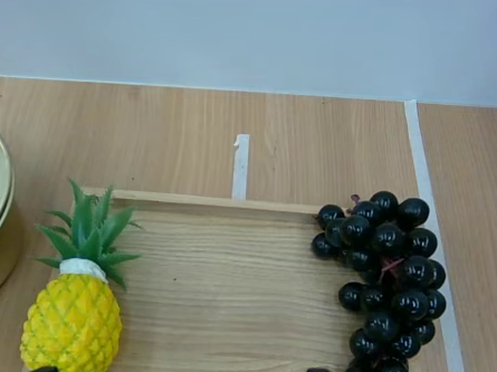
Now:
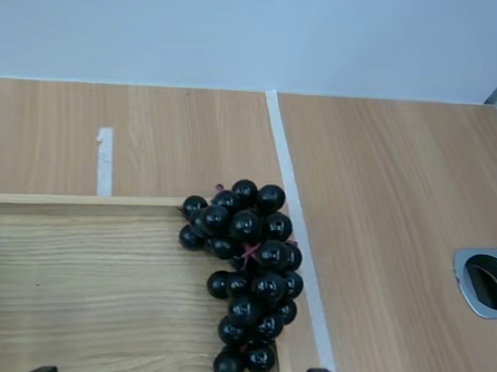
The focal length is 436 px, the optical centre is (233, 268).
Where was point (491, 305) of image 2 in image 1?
out of view
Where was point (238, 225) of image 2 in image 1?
[380, 237]
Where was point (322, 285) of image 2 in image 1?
[458, 308]
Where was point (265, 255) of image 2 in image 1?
[408, 270]
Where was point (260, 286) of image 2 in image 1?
[402, 302]
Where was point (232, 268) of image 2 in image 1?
[364, 281]
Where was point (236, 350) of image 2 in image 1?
[367, 365]
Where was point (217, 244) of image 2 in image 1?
[353, 255]
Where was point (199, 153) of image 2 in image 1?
[333, 162]
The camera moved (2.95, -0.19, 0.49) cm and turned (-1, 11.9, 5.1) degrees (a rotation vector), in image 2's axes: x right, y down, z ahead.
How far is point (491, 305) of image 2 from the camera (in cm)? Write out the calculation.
Same point in image 1: out of view, so can't triangulate
Depth by eye: about 37.5 cm
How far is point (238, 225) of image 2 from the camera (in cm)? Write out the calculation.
Same point in image 1: (380, 237)
Lens distortion: small
Corrected for the turn = (380, 237) rotated by (1, -11.9, -5.1) degrees = (281, 222)
Disparity in x = 281 - 238 = 43 px
Pixels from centre = 281 - 233 = 48 px
Depth = (focal length * move right - pixels from centre * move ahead) / disparity = (436 * 2.95 - 48 * 0.49) / 43 = (1286.2 - 23.52) / 43 = 1262.68 / 43 = 29.4 cm
